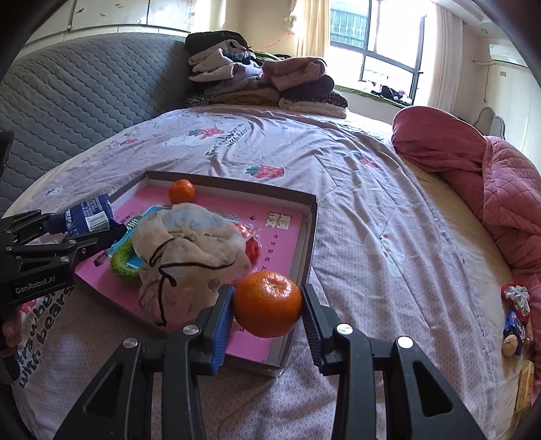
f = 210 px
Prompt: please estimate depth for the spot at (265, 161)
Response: 41.5 centimetres

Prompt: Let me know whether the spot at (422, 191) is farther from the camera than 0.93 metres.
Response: no

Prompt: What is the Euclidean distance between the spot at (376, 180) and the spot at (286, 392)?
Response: 42.1 centimetres

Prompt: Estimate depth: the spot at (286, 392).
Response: 12.2 centimetres

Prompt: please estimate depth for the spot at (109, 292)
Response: 16.7 centimetres

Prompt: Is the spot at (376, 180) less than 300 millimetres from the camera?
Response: no

